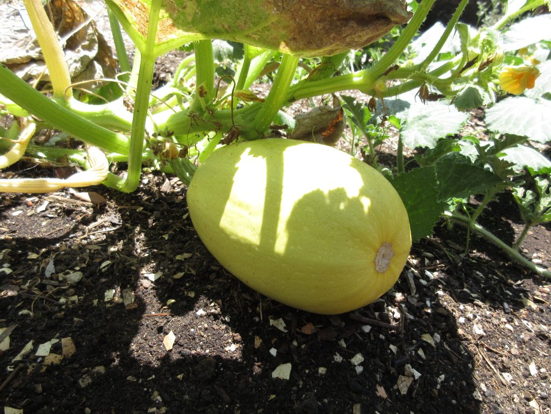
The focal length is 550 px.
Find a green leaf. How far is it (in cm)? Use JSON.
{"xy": [419, 200], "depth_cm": 62.7}
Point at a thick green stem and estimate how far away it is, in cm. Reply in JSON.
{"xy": [274, 97], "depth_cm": 61.6}
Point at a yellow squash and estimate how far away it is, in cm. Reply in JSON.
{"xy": [301, 223], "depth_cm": 52.6}
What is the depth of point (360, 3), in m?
0.448
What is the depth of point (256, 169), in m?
0.564
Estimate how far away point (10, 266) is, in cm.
59.1
